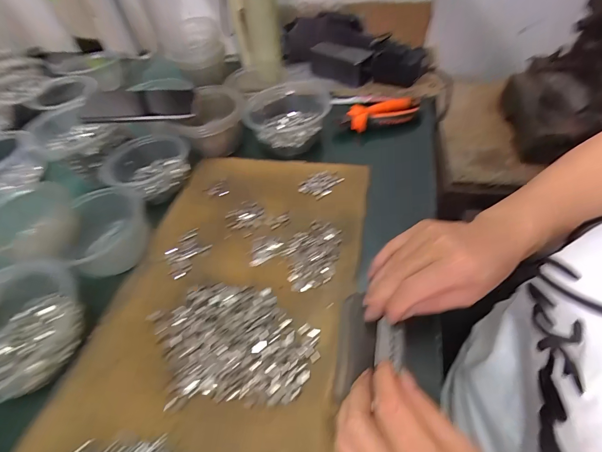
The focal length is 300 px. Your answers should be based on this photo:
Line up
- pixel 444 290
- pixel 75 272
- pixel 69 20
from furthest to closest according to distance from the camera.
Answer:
pixel 69 20, pixel 75 272, pixel 444 290

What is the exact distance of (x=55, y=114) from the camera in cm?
51.7

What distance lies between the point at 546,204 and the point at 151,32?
994mm

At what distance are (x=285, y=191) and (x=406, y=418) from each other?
29.8 centimetres

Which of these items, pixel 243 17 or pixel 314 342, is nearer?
pixel 314 342

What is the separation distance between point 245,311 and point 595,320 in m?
0.269

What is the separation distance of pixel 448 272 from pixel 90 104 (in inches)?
21.74

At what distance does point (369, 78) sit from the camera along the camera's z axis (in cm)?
55.3

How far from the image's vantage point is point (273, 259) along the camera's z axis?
34.6cm

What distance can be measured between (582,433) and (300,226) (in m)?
0.284

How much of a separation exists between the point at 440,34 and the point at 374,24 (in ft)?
0.485

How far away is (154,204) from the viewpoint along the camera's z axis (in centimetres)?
40.8

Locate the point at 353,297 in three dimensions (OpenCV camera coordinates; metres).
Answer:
(0.055, 0.075, 0.310)

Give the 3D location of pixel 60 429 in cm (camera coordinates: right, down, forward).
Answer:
(-20.7, 17.5, 25.5)

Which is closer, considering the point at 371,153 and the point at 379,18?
the point at 371,153

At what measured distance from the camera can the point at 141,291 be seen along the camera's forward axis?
1.104 feet

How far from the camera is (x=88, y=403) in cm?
26.6

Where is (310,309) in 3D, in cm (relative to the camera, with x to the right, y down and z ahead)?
(1.0, 8.5, 30.6)

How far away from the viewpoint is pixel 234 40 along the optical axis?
0.684m

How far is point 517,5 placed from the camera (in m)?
0.591

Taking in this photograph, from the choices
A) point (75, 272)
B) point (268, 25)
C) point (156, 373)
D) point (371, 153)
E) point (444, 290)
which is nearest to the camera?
point (444, 290)

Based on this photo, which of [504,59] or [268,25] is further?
[504,59]

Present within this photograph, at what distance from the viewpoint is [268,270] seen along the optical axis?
0.337m
